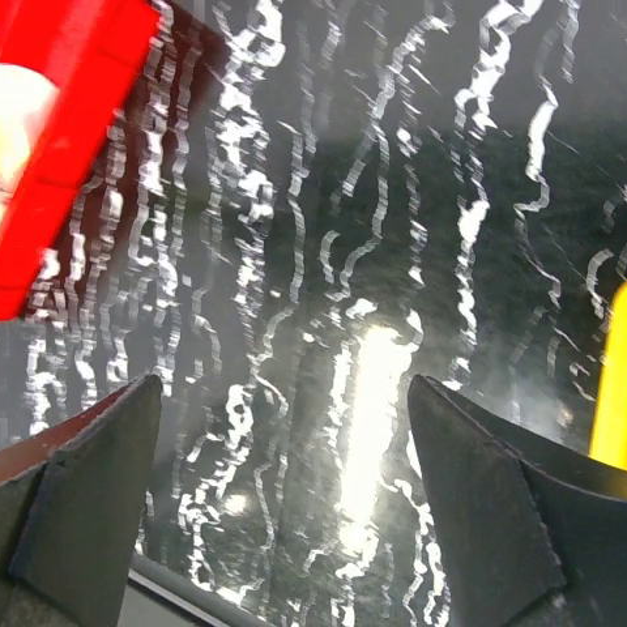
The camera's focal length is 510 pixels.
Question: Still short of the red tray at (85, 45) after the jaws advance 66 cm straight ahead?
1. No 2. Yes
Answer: 1.

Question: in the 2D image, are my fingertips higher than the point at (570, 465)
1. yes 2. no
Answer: 1.

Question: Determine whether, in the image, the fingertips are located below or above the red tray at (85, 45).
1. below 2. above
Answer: 1.

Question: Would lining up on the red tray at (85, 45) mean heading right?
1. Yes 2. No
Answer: 2.

